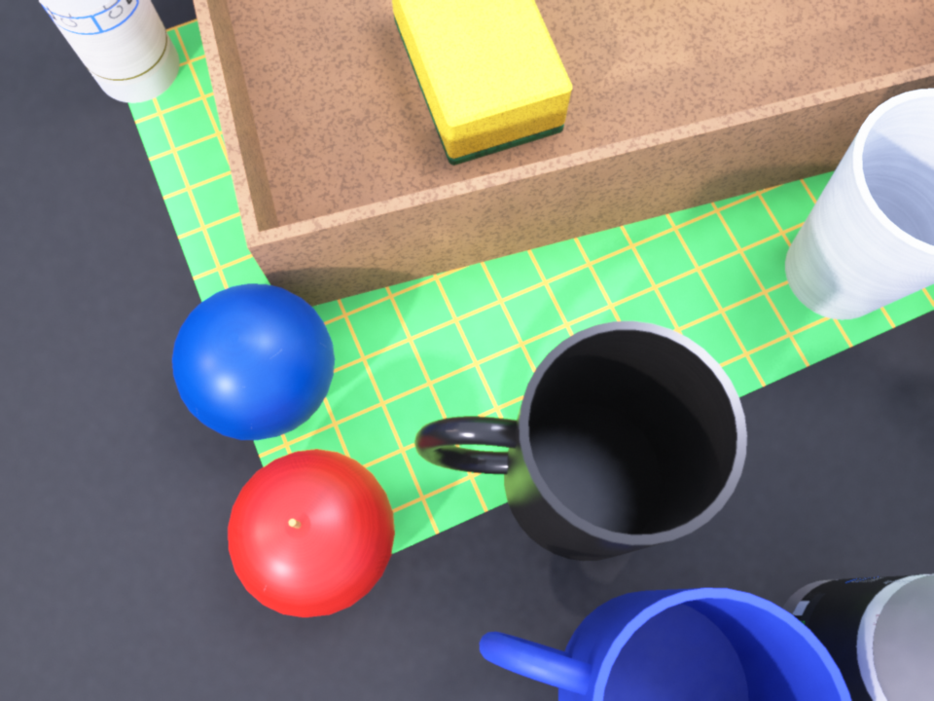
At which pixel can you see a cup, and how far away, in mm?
[849,228], 317 mm

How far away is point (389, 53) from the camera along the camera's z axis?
42.8 cm

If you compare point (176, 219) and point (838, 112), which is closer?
point (838, 112)

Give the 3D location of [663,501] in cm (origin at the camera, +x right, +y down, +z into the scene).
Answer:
(8.4, 6.5, 34.7)

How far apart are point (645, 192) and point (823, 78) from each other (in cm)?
13.6

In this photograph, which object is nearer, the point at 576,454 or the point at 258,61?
the point at 576,454

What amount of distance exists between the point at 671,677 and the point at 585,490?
84mm

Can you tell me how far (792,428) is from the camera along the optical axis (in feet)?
1.224

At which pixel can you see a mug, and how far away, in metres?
(609, 442), 0.367 metres

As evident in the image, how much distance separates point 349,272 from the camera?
365 mm

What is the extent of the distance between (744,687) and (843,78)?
30.5 cm

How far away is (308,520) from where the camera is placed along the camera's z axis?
30.1 cm

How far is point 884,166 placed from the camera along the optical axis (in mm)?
353

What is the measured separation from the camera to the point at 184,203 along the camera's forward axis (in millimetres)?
406

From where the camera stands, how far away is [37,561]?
356mm

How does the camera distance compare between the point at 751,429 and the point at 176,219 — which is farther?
the point at 176,219

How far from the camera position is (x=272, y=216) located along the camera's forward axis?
1.258ft

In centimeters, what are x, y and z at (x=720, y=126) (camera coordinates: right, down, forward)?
(10.4, -9.2, 33.3)

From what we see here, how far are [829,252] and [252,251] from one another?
0.238 metres
